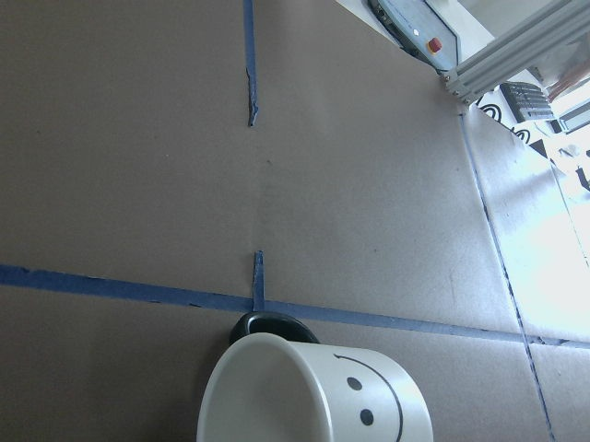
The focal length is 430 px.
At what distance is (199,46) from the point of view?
340 mm

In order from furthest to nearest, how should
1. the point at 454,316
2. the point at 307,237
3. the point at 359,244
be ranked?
1. the point at 454,316
2. the point at 359,244
3. the point at 307,237

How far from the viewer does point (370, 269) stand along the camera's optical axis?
376mm

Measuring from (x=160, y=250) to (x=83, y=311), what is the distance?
54 mm

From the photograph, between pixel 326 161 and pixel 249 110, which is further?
pixel 326 161

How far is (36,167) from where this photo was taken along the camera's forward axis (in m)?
0.235

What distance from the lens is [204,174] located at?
0.294 metres

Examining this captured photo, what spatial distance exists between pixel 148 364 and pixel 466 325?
33.8cm

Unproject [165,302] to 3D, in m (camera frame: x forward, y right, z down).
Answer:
(0.249, -0.075, 0.046)

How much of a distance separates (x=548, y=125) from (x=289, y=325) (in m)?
1.571

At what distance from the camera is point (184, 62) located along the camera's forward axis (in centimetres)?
32.4

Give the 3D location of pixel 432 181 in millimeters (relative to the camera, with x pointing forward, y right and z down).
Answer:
(519, 166, -50)

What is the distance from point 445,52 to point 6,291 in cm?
98.4

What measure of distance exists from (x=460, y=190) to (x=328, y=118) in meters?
0.238

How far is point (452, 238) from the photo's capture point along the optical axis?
19.63 inches

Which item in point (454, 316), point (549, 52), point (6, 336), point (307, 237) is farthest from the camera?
point (549, 52)

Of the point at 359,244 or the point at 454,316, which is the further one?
the point at 454,316

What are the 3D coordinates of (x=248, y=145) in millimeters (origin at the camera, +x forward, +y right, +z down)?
(333, -36, -61)

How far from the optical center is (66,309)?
0.710ft

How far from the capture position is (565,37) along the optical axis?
0.571m

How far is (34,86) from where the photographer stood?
0.248 meters

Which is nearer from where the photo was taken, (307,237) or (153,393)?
(153,393)

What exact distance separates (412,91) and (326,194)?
282mm
